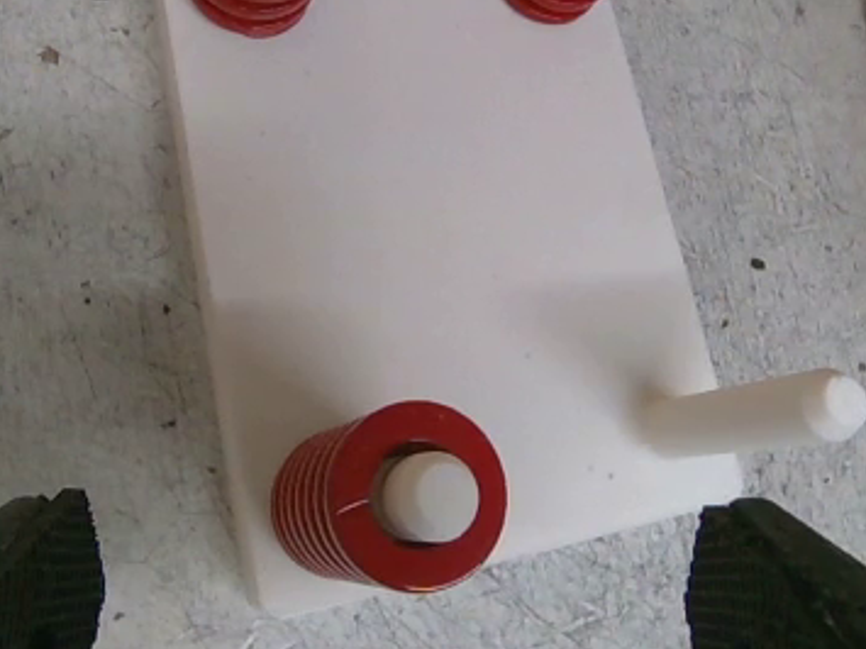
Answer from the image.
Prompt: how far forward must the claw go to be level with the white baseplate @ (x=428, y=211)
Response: Around 13.2 centimeters.

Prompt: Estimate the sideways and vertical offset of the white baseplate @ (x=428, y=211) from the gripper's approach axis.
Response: 0.5 centimeters to the right, 2.3 centimeters down.

